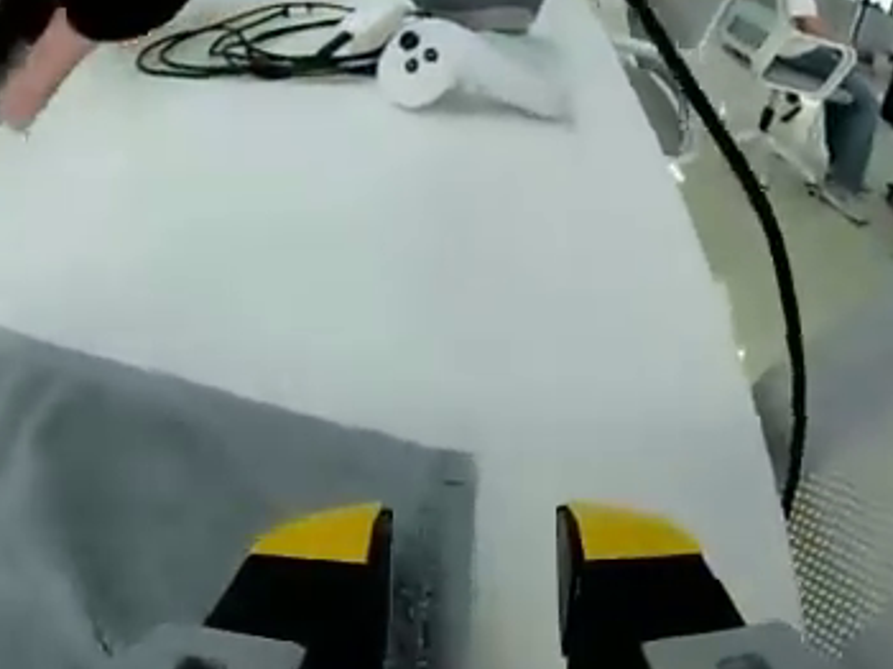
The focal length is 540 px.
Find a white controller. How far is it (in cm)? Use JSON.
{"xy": [432, 60], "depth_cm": 34.4}
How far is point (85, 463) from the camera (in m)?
0.13
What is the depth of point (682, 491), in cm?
15.6
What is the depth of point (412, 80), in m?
0.34
